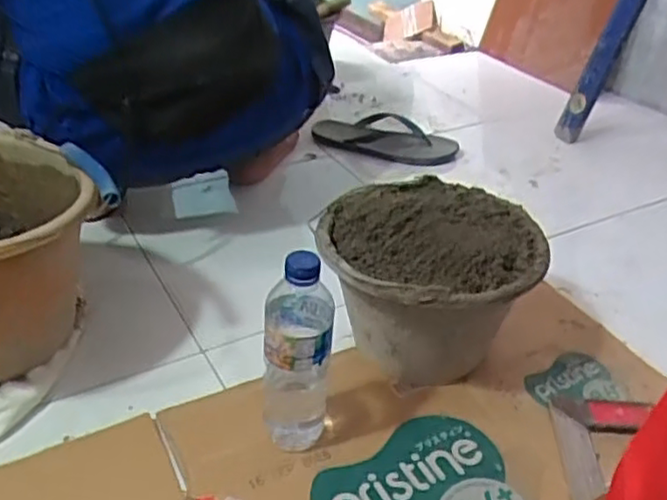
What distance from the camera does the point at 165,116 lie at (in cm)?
97.9

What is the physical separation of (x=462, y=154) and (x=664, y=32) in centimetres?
66.1

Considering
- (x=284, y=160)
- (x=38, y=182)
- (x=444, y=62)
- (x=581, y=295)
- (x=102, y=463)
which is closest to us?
(x=102, y=463)

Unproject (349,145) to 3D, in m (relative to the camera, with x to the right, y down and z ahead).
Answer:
(0.031, -0.201, 1.314)

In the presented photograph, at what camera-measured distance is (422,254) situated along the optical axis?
72.0cm

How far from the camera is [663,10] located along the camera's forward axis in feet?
5.052

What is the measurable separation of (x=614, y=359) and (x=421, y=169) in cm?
57.6

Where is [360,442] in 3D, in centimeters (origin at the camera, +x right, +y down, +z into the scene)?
(2.9, 20.4, 72.5)

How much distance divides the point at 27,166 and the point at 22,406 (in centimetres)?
28.8

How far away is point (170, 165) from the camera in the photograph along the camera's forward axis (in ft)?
3.550

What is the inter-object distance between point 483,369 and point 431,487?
18.2cm

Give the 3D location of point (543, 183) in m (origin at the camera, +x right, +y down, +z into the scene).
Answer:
(0.378, -0.121, 1.219)

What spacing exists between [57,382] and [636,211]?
0.958m

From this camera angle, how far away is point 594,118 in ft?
4.525

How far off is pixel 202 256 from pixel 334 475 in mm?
432

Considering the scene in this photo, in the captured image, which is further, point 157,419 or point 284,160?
point 284,160

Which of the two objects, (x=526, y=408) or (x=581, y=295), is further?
(x=581, y=295)

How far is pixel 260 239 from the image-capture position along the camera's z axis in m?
1.014

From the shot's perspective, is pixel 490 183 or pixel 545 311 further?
pixel 490 183

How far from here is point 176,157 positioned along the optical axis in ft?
3.486

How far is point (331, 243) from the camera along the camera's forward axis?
75.3 centimetres

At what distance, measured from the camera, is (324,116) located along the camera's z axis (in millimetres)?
1419

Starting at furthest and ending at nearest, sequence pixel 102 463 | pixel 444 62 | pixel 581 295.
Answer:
pixel 444 62, pixel 581 295, pixel 102 463
